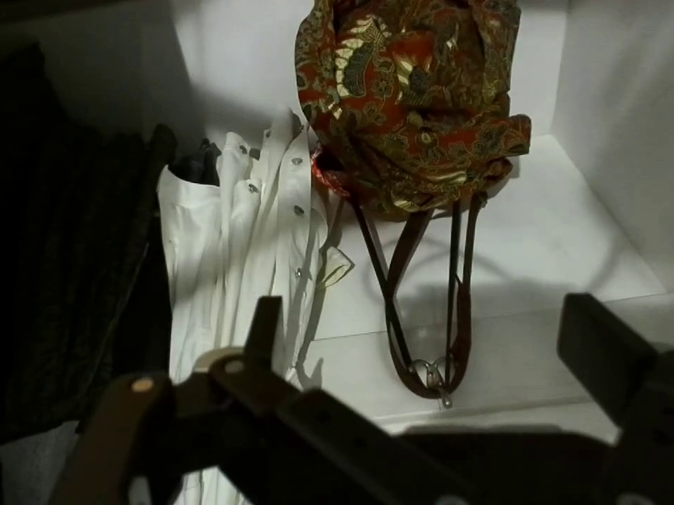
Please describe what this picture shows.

A dark gripper is positioned in front of a white compartment containing a red and gold patterned fabric item with brown straps, a white garment with a row of buttons, and dark clothing on the left.

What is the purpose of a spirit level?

A spirit level is used to check whether a surface is perfectly horizontal or vertical.

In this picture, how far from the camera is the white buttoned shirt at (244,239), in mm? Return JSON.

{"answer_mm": 713}

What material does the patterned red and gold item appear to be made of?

Woven fabric

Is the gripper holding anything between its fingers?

No, there is nothing held between the gripper's fingers.

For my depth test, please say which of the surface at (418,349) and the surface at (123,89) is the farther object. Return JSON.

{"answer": "surface at (123,89)"}

